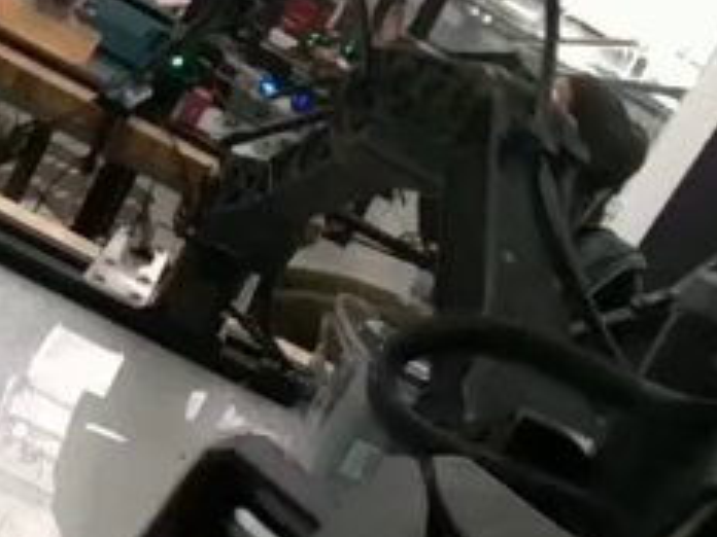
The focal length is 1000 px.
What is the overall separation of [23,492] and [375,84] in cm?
25.8

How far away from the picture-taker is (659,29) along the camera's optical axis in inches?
192.97

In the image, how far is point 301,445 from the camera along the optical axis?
0.671m

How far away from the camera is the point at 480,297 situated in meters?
0.366

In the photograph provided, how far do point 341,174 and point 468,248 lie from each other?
0.184m

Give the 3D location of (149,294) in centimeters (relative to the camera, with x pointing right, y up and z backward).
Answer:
(-16.4, -2.1, -78.4)

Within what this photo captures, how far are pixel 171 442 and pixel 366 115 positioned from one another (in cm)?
25.4

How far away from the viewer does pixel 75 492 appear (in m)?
0.500

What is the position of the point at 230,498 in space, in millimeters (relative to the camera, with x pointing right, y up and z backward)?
(-23, -41, -175)

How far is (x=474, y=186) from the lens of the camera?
0.410m

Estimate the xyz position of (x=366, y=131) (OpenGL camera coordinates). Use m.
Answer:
(0.004, 0.065, -0.484)

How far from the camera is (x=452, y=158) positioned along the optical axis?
1.431ft

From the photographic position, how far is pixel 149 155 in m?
1.761

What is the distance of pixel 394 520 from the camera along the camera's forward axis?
0.084 metres

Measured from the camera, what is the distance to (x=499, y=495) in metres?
0.091
